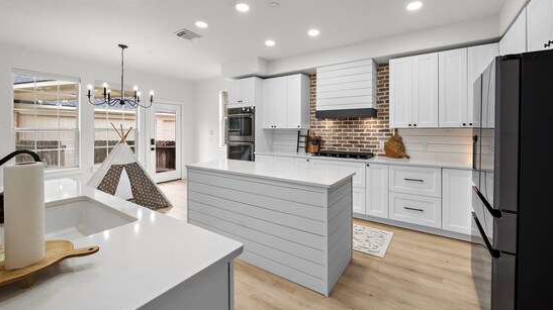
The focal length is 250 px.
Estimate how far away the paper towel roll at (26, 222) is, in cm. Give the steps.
Endpoints: (23, 164), (25, 267)
Physical span ≈ 28.0 cm
Apparent span = sqrt((25 - 23)^2 + (267 - 164)^2) = 103 px
Distance = focal length * physical span / apparent span = 250 * 28.0 / 103 = 68.0 cm
